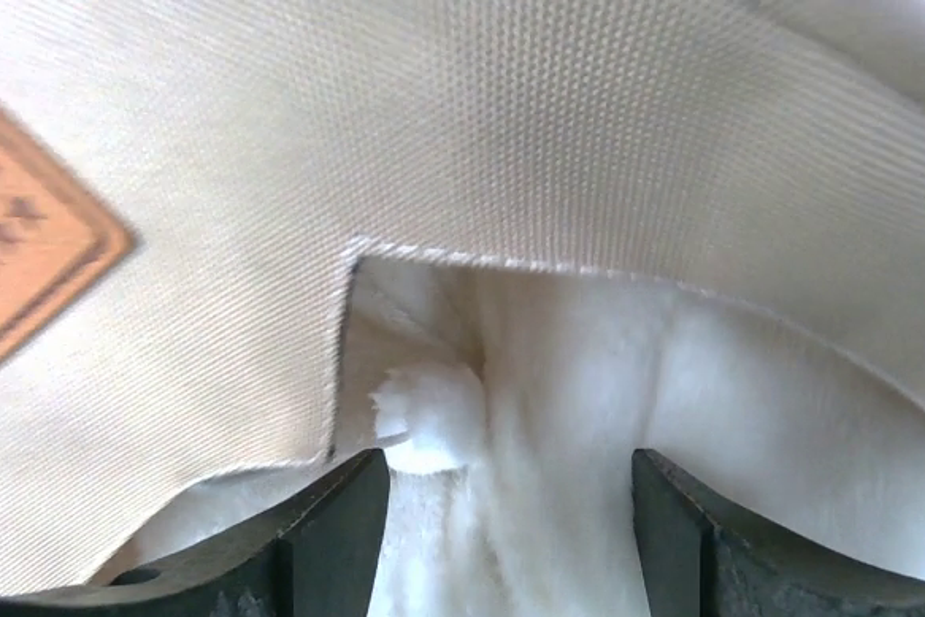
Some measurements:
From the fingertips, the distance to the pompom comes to 2.2 cm.
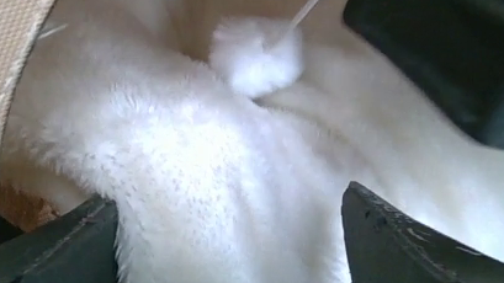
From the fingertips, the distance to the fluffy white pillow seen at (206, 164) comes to 1.5 cm.
